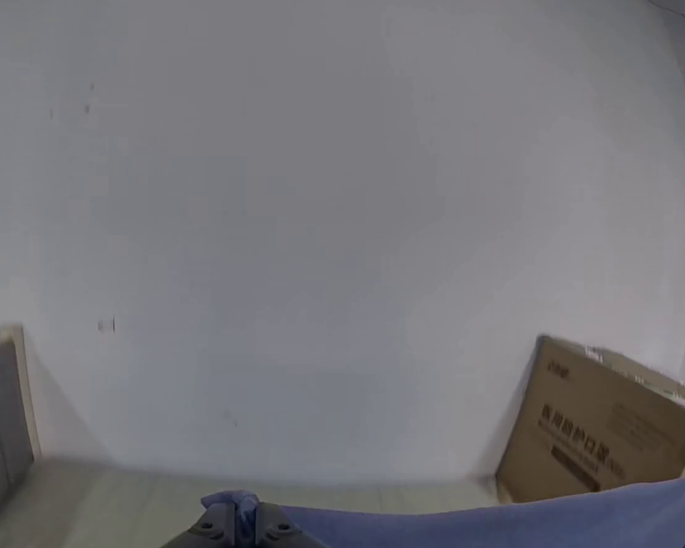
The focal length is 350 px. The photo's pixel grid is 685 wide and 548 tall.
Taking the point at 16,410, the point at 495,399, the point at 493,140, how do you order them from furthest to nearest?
the point at 495,399 > the point at 493,140 > the point at 16,410

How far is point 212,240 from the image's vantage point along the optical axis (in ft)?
2.57

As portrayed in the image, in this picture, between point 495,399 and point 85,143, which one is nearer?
point 85,143

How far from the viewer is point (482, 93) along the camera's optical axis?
3.042 feet

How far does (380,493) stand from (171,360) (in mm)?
689

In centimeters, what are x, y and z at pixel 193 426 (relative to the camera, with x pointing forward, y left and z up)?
(79.5, 38.1, -39.5)

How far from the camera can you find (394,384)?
0.93 m

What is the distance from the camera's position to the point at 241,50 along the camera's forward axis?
0.76 meters

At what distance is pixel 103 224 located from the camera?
709 millimetres

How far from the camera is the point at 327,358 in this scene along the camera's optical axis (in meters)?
0.87

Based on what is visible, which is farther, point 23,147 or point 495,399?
point 495,399

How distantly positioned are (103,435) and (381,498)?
809 mm

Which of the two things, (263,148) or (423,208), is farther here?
(423,208)

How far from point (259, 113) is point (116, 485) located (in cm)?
100.0

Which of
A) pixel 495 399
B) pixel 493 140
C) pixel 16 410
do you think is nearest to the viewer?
pixel 16 410

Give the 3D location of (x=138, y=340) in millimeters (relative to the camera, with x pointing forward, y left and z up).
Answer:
(748, 495, -151)

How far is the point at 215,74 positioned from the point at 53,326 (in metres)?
0.76

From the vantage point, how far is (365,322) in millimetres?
892

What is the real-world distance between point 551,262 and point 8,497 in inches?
65.71

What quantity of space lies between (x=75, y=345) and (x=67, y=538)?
0.49 meters

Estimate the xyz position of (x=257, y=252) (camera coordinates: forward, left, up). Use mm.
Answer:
(812, 194, 52)

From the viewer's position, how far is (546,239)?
40.20 inches

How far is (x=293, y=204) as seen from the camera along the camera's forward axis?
0.82 meters
